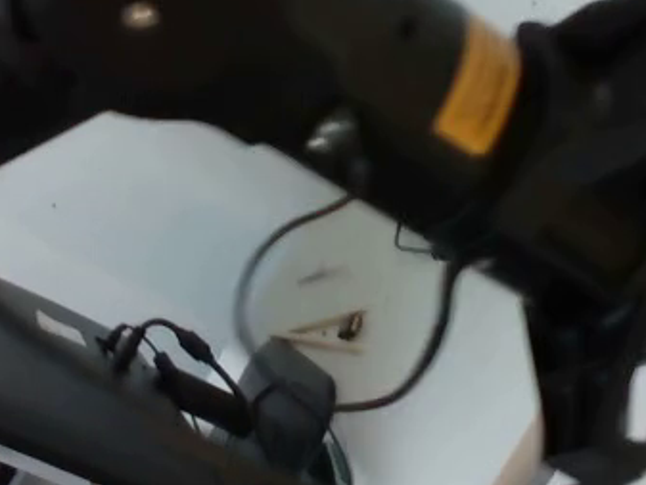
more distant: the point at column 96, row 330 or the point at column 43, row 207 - The point at column 43, row 207
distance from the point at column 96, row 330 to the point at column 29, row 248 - 656 millimeters
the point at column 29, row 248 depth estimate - 1701 millimeters
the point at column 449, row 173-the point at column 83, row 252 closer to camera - The point at column 449, row 173
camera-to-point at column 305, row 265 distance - 1189 millimeters
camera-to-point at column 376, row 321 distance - 962 millimeters
